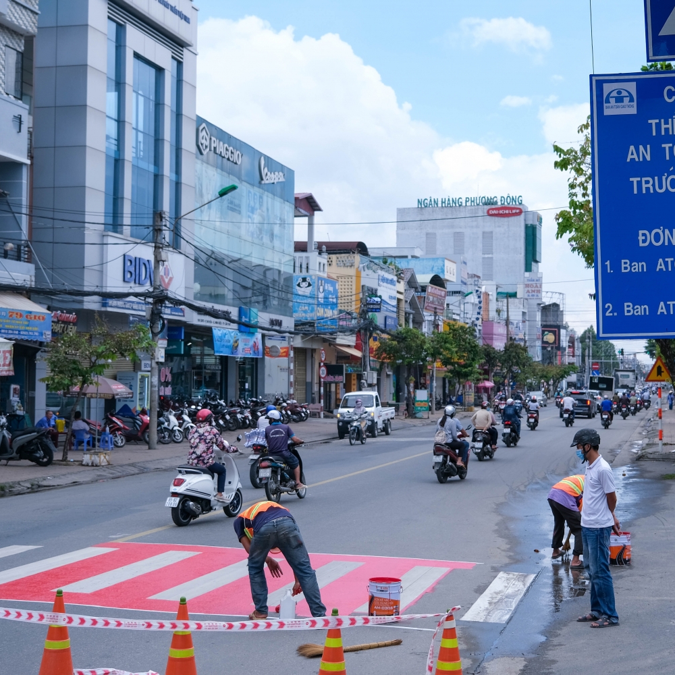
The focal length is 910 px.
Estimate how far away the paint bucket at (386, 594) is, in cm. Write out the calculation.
Opposite edges: (384, 576), (384, 615)
Physical size ≈ 33.9 cm
Size in pixels = 615 − 576 = 39 px
Distance = focal length × physical size ÷ size in pixels = 910 × 33.9 ÷ 39 = 791.0 cm
